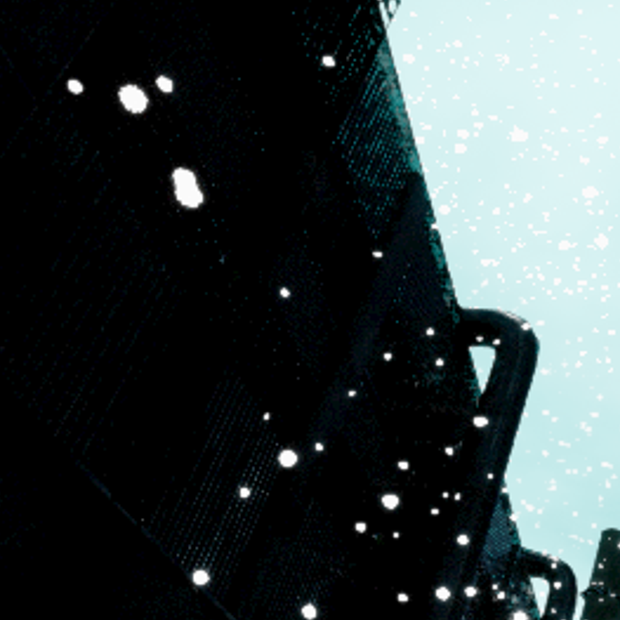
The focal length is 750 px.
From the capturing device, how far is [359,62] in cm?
1393

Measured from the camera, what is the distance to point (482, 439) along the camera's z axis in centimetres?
1783

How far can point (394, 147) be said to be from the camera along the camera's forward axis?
53.1ft

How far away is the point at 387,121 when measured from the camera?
15.8 meters

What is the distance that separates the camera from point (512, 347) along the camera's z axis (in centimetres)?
1944

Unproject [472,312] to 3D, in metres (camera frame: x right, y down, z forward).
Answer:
(4.00, 0.29, 20.73)

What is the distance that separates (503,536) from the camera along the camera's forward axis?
25.9 meters

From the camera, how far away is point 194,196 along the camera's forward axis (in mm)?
3542

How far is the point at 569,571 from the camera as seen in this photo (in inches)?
1134

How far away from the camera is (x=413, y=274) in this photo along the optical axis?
17.4m
